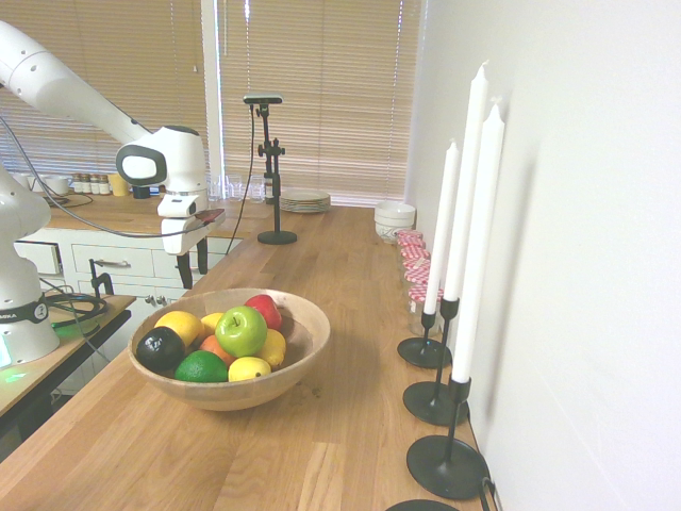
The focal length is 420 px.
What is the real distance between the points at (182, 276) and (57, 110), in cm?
41.3
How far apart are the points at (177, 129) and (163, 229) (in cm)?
20.5
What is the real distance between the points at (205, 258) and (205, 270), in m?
0.032
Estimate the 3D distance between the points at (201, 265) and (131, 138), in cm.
32.9
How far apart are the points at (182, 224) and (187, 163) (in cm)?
12.7
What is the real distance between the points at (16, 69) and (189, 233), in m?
0.430
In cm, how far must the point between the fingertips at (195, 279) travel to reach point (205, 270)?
4.2
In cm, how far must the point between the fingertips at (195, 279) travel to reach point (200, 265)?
4.5
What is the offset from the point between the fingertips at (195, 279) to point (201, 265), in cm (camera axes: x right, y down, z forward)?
0.5, -3.2, 3.1
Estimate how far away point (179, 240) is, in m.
0.855
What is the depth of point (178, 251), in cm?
86.3
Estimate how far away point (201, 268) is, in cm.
102.6
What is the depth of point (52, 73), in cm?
80.5
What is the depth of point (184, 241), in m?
0.879
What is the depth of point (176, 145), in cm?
84.9
